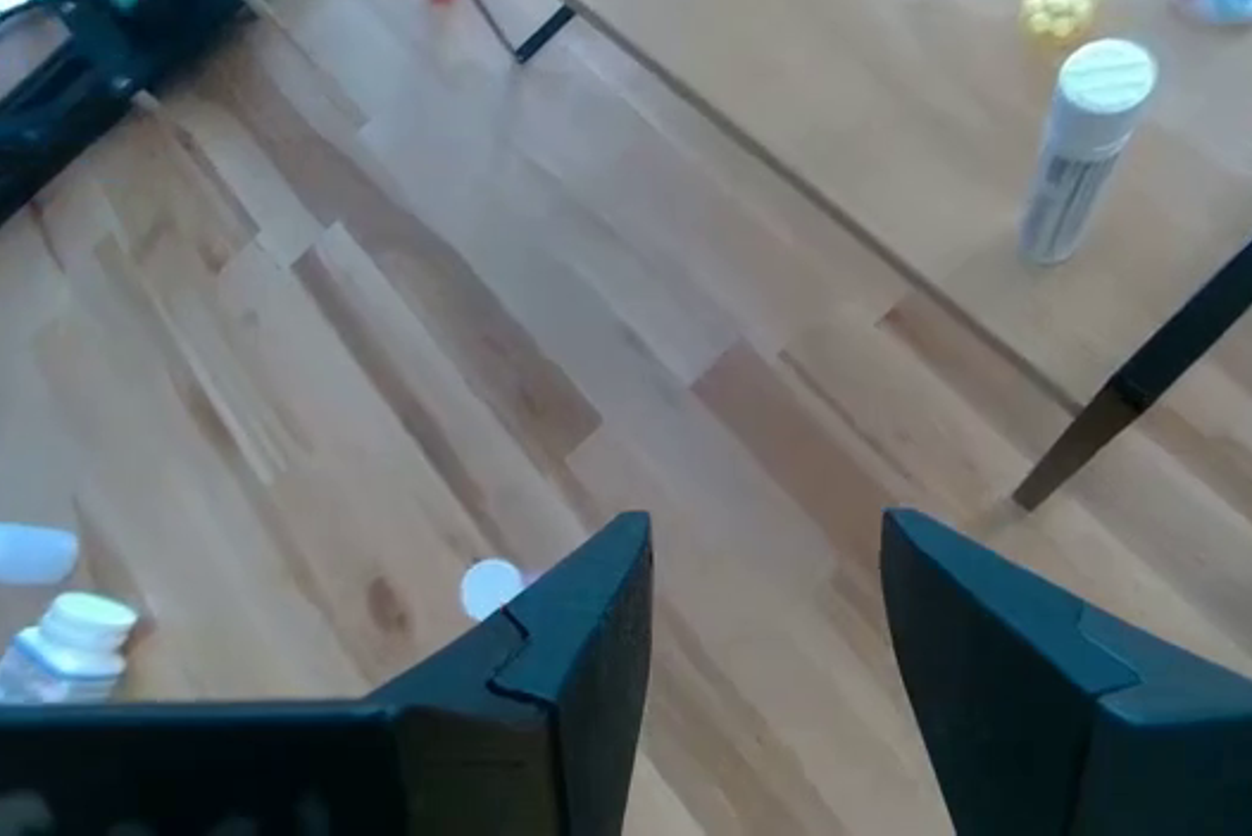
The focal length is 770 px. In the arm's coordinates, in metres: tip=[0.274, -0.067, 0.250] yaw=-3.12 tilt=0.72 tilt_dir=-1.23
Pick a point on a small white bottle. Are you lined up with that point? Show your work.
Small white bottle: pixel (1105, 84)
Going straight down, the gripper lands at: (882, 627)
Error right in the picture ≈ 0.064 m
Error up in the picture ≈ 0.100 m
Picture right, in the arm's axes = (cos(yaw), sin(yaw)) = (cos(-3.12), sin(-3.12)) = (-1.000, -0.022)
Picture up, in the arm's axes = (-sin(yaw), cos(yaw)) = (0.022, -1.000)
Move = error right * picture right + error up * picture up = 0.064 * (-1.000, -0.022) + 0.100 * (0.022, -1.000) = (-0.062, -0.101) m
New position = tip + move = (0.274, -0.067) + (-0.062, -0.101) = (0.212, -0.168) m
Distance to move = sqrt((-0.062)^2 + (-0.101)^2) = 0.119 m
Lined up (within 0.02 m)? 0.119 >= 0.02, so no
